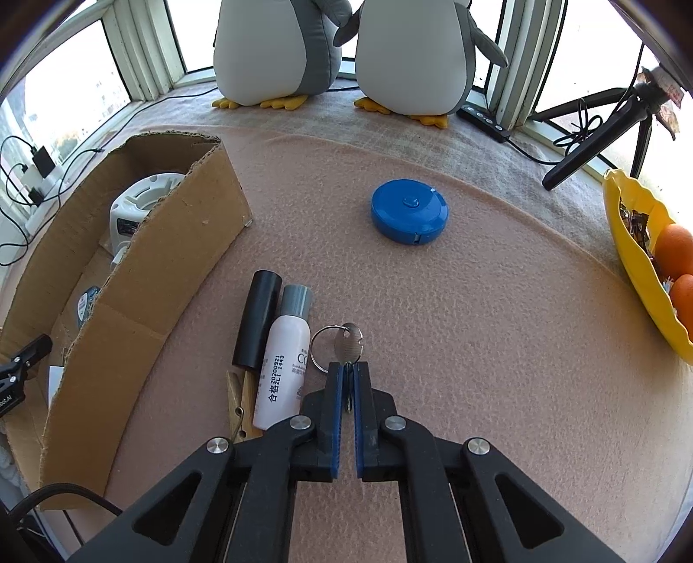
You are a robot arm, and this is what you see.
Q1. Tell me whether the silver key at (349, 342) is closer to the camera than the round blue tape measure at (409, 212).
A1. Yes.

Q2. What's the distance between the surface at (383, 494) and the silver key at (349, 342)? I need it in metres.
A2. 0.08 m.

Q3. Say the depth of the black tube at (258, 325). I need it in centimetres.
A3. 12 cm.

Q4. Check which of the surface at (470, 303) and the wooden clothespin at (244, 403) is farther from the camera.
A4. The surface at (470, 303).

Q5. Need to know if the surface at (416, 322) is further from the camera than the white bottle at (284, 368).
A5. Yes.

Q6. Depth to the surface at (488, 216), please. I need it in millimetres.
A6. 169 mm.

